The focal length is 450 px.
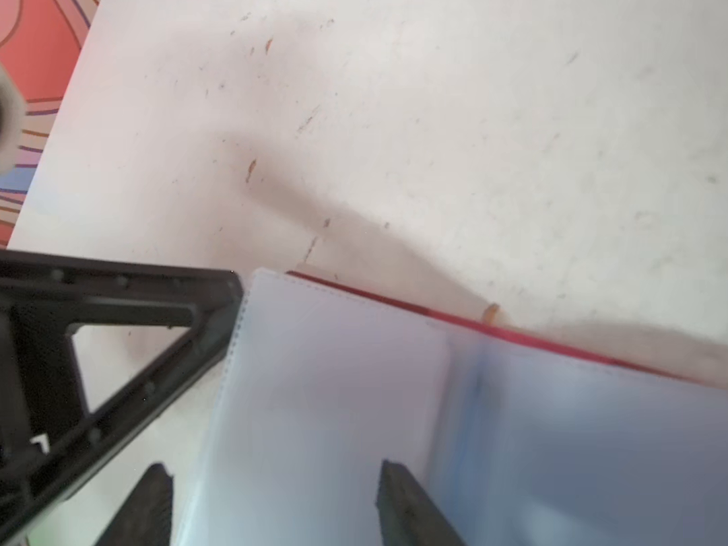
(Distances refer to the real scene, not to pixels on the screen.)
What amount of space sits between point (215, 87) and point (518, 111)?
166mm

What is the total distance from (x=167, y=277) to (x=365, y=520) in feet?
0.27

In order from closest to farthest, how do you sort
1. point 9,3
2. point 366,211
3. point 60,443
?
point 60,443, point 366,211, point 9,3

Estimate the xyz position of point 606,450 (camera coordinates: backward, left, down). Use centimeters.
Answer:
(-11.0, -4.8, 3.4)

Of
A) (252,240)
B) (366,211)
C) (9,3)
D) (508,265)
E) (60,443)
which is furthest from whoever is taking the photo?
(9,3)

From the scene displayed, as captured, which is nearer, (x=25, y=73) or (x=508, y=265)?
(x=508, y=265)

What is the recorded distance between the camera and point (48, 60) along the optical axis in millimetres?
407

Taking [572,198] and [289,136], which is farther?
[289,136]

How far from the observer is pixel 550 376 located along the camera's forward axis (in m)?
0.12

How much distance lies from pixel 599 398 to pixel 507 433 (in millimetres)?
21

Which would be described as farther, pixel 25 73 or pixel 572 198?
pixel 25 73

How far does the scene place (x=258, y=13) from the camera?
0.23 meters

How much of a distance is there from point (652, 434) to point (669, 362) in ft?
0.05

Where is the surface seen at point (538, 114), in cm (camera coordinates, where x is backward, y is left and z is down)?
(-13.8, -4.8, -4.3)

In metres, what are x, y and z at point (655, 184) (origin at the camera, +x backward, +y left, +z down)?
(-0.121, -0.066, -0.020)

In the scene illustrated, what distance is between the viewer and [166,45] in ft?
0.93

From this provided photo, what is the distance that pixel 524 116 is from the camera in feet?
0.46

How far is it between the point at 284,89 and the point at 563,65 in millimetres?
115

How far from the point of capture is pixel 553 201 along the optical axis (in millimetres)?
132

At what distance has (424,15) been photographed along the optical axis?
6.56 inches

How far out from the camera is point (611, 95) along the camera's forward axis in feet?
0.42

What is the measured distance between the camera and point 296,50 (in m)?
0.20

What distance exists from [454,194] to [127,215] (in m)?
0.21
